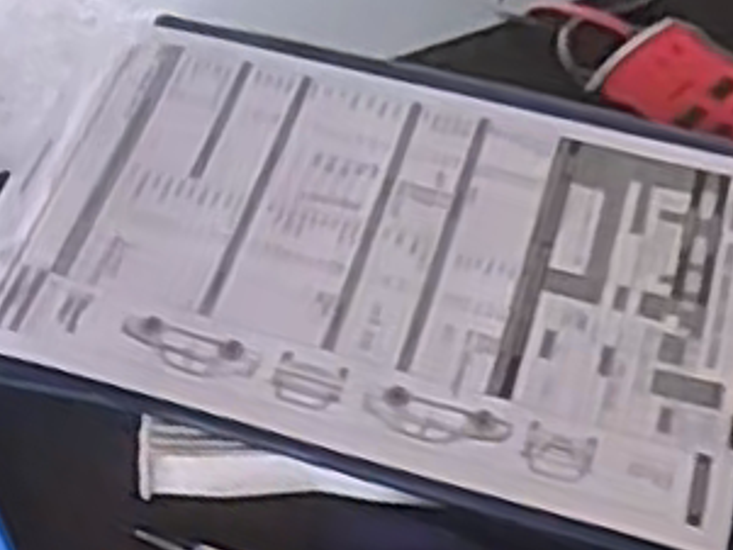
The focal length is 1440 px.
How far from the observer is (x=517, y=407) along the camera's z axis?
622 mm

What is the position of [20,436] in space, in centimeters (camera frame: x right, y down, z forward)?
(-15.0, 7.1, 61.8)

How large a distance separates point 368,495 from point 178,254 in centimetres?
14.5

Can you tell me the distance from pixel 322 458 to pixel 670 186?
22.1cm

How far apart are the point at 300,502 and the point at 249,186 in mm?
166

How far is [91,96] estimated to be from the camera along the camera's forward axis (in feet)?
2.39

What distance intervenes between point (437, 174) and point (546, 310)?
3.64 inches

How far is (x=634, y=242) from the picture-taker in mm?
680

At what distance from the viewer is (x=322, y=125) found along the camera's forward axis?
2.358 ft

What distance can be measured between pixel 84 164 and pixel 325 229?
0.406 ft

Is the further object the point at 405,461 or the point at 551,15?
the point at 551,15

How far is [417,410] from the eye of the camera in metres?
0.62

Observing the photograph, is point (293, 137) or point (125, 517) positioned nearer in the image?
point (125, 517)

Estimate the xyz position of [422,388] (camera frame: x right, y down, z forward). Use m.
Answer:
(0.024, 0.049, 0.625)

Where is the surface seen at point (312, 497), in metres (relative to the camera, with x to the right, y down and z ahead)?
(-0.023, 0.094, 0.609)

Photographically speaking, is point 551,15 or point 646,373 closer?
point 646,373

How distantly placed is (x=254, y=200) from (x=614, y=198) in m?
0.17

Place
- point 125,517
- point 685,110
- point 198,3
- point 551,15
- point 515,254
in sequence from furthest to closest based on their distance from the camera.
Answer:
point 198,3
point 551,15
point 685,110
point 515,254
point 125,517

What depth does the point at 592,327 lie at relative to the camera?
0.65m

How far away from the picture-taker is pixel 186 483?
0.60 m

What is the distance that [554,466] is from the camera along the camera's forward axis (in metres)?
0.61

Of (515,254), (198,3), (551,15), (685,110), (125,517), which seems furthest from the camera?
(198,3)

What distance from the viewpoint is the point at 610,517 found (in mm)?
595
